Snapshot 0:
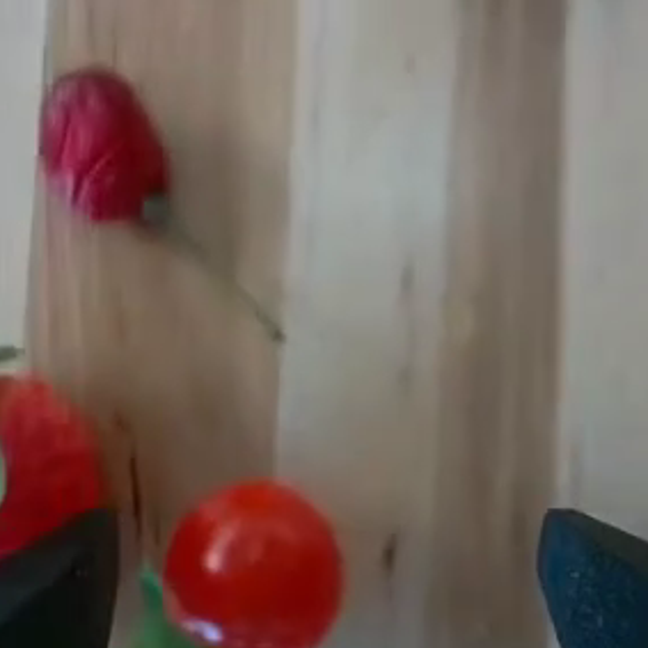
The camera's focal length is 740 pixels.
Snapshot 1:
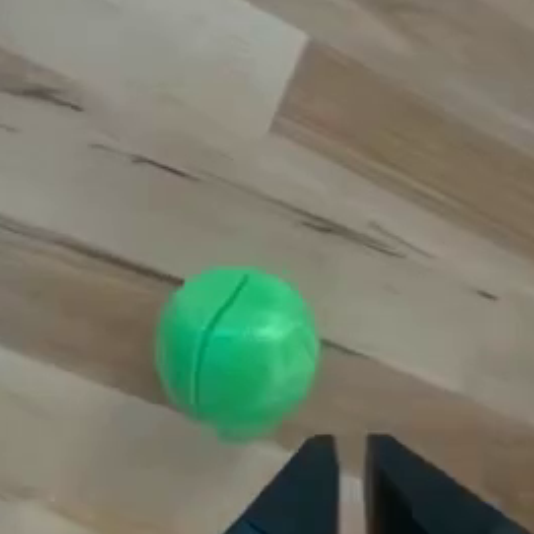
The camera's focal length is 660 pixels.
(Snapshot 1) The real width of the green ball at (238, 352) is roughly 4.8 cm.
